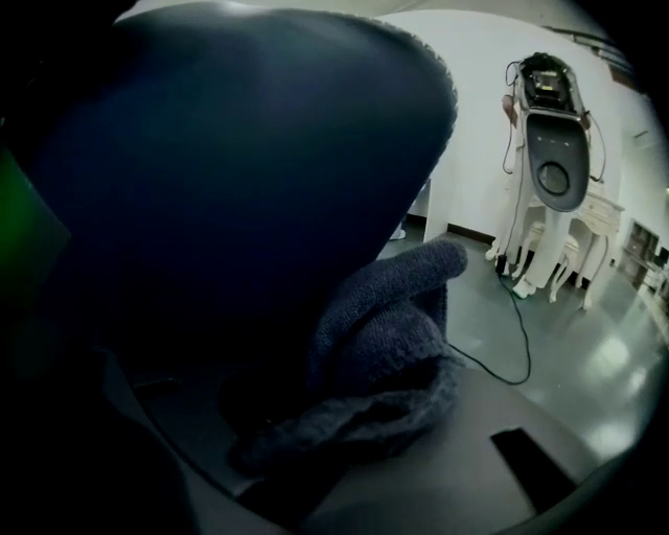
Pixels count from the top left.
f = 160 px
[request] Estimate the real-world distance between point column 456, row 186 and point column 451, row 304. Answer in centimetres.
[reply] ~140.2 centimetres.
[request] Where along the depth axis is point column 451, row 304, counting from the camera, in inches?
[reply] ~27.5 inches.
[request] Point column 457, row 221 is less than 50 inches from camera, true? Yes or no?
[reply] No.
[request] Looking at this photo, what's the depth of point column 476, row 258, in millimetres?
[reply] ~1065 millimetres.
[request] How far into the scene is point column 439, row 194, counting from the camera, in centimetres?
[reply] ~125.0 centimetres.
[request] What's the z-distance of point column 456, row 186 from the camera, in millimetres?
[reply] ~1331 millimetres.
